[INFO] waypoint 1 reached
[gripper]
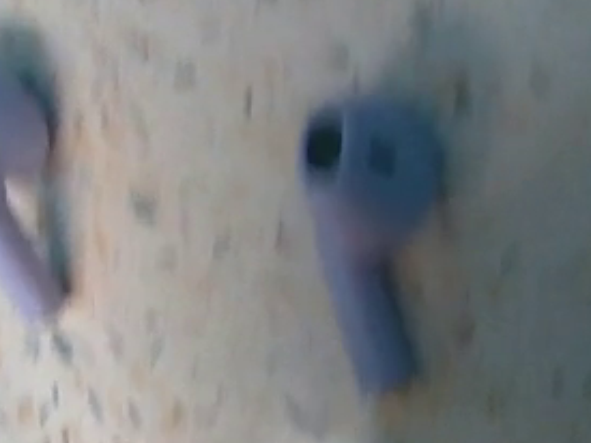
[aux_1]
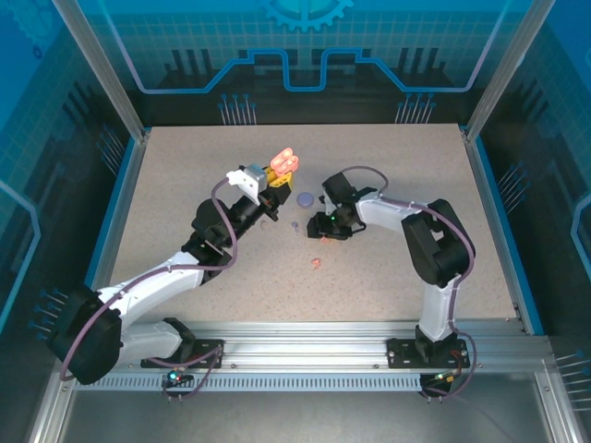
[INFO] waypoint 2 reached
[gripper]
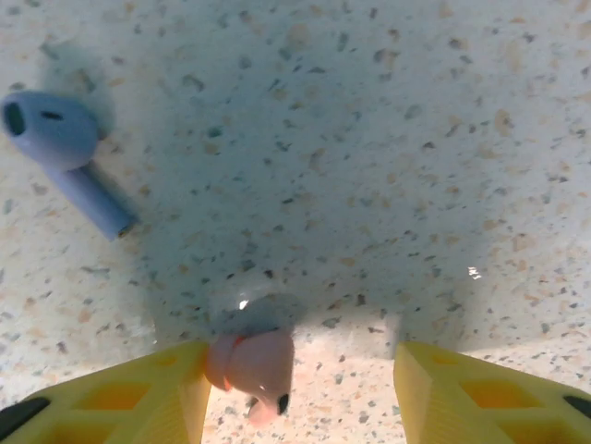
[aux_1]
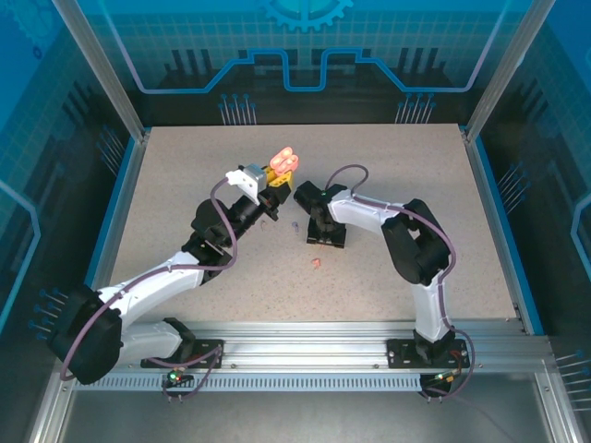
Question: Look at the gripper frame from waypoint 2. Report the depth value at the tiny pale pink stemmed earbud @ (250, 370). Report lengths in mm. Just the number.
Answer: 81

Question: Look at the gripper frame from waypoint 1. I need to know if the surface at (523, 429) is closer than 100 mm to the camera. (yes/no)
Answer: yes

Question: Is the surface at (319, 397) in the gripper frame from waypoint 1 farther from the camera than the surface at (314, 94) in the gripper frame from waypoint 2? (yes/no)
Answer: yes

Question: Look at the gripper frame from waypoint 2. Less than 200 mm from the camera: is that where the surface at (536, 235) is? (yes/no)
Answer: yes

